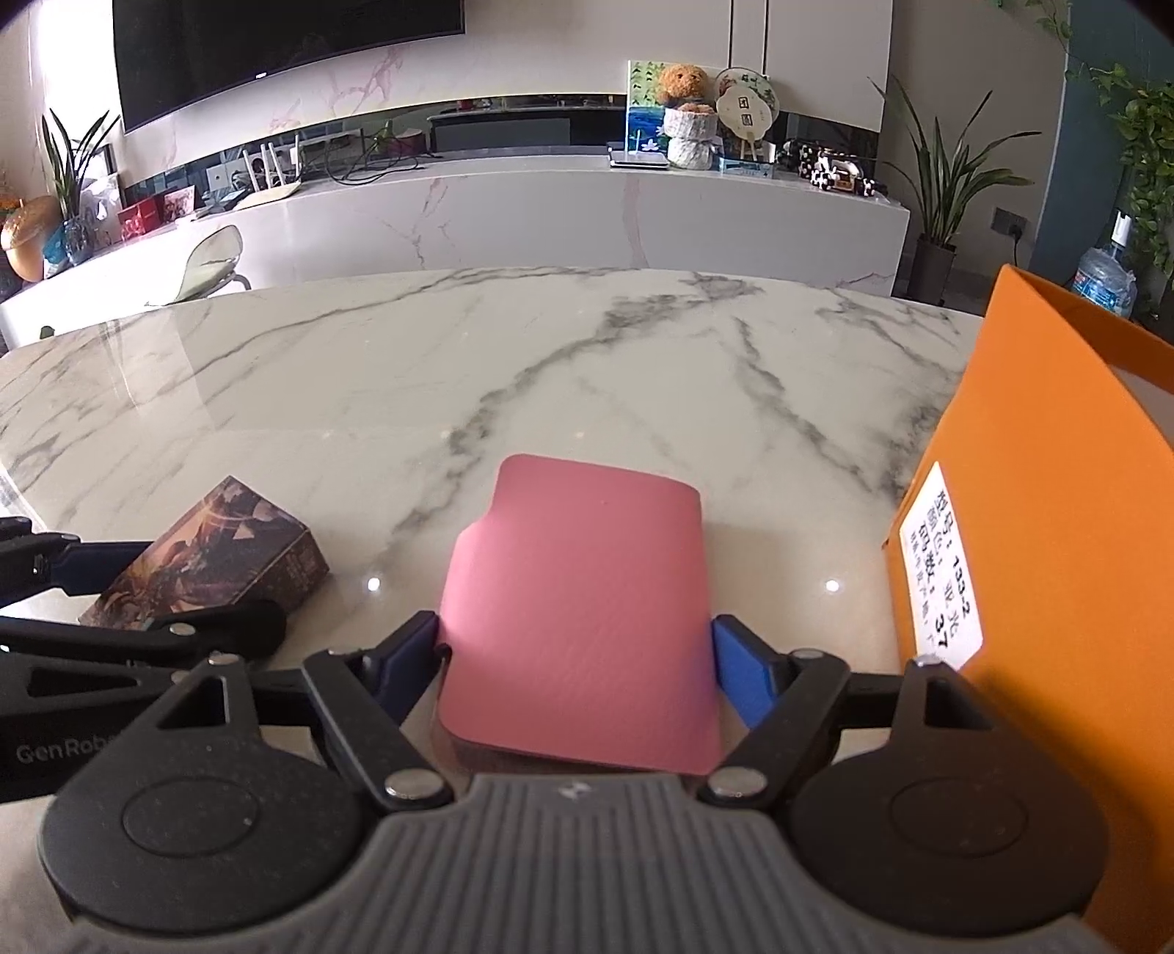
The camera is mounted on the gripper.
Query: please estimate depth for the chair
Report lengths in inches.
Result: ~42.1 inches
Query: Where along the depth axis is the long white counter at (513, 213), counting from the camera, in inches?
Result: ~48.6 inches
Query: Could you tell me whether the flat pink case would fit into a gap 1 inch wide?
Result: no
